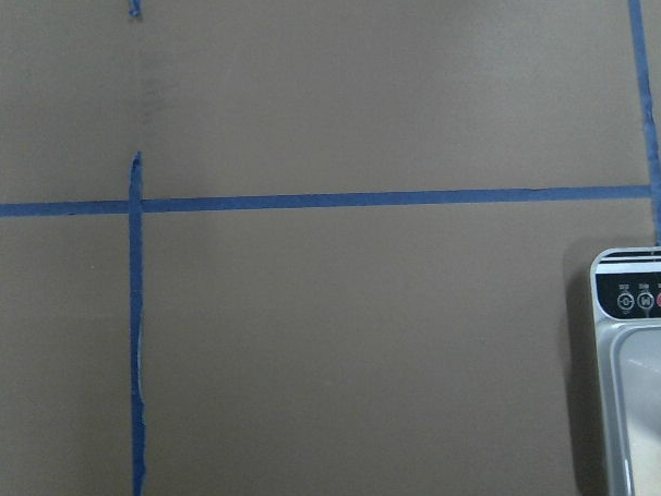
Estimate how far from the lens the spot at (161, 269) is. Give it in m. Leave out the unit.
0.380
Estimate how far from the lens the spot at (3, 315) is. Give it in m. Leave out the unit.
0.374
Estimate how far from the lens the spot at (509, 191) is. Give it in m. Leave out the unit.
0.391
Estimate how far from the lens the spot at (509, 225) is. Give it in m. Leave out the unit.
0.389
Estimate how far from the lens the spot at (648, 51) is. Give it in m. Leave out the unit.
0.402
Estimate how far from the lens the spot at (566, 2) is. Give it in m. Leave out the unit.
0.404
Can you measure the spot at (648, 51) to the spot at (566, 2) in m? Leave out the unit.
0.076
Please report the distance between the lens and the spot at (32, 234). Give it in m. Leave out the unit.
0.380
